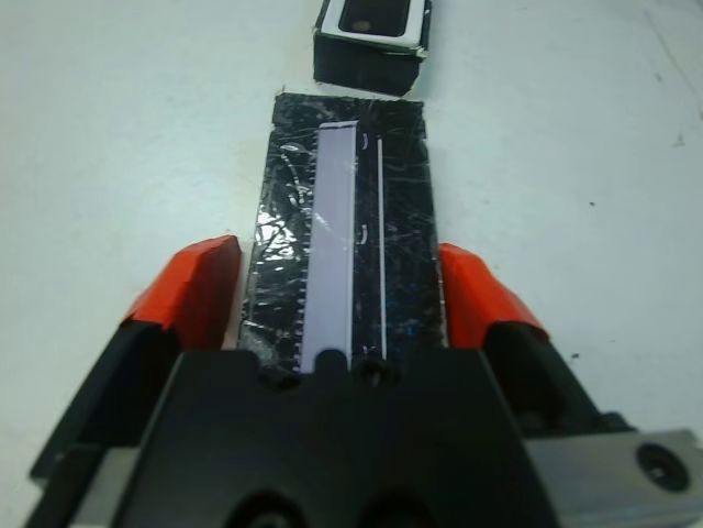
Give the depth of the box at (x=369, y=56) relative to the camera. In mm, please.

The camera sees the box at (x=369, y=56) at a depth of 137 mm.

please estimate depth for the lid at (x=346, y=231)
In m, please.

The distance from the camera to the lid at (x=346, y=231) is 0.101 m.

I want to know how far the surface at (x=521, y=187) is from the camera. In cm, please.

The estimated depth of the surface at (x=521, y=187) from the camera is 13.8 cm.

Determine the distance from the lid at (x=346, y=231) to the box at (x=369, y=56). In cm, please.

Taking depth into account, the lid at (x=346, y=231) and the box at (x=369, y=56) are 8.6 cm apart.

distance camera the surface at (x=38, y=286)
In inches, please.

The distance from the camera to the surface at (x=38, y=286) is 4.3 in.

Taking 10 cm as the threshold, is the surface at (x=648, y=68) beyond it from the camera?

yes

